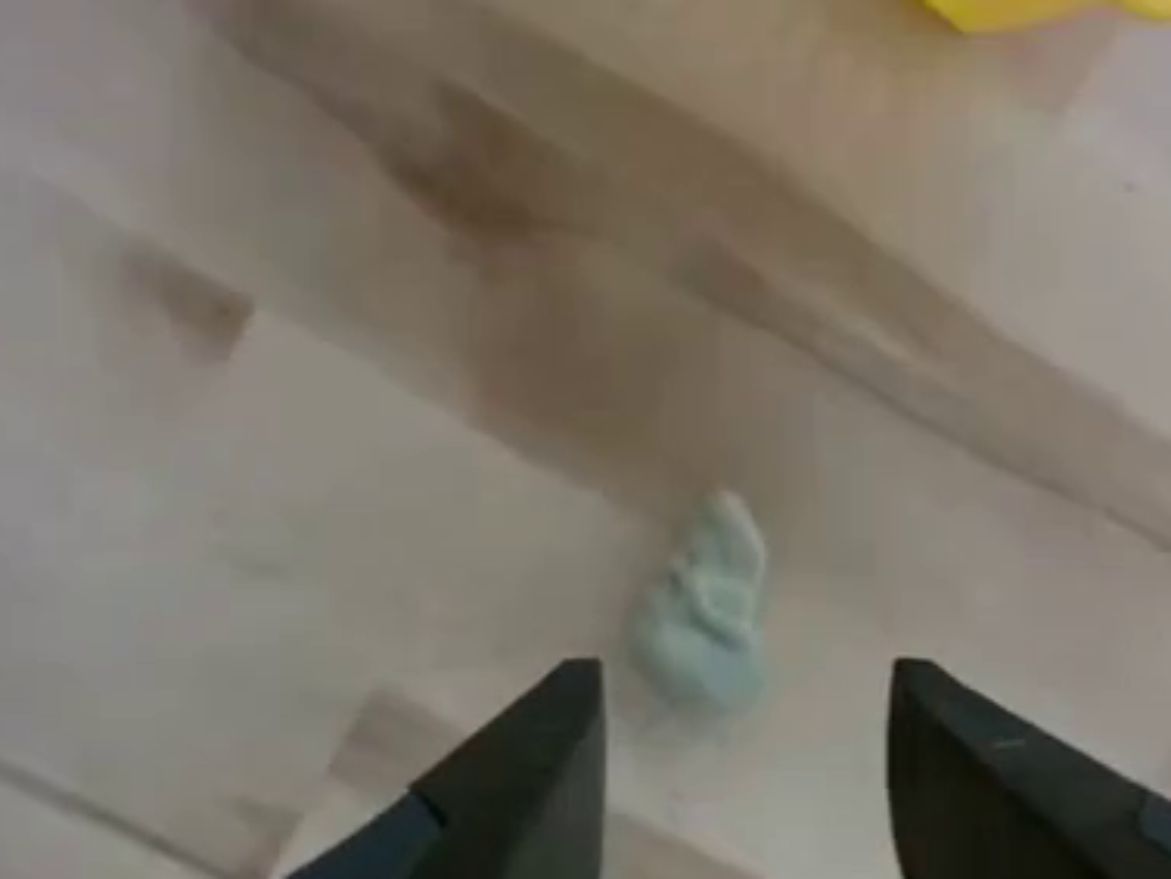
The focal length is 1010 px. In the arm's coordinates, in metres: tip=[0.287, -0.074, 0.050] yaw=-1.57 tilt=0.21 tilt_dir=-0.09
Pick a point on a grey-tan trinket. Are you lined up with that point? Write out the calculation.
Grey-tan trinket: pixel (703, 613)
Spot straight below the gripper: (726, 611)
Error right in the image: about -0.003 m
Error up in the image: about 0.000 m
Image right, in the arm's axes = (cos(yaw), sin(yaw)) = (cos(-1.57), sin(-1.57)) = (0.001, -1.000)
Image up, in the arm's axes = (-sin(yaw), cos(yaw)) = (1.000, 0.001)
Move = error right * image right + error up * image up = -0.003 * (0.001, -1.000) + 0.000 * (1.000, 0.001) = (0.000, 0.003) m
Goal = tip + move = (0.287, -0.074) + (0.000, 0.003) = (0.287, -0.071) m
Distance to move = sqrt(0.000^2 + 0.003^2) = 0.003 m
Lined up (within 0.02 m)? 0.003 < 0.02, so yes
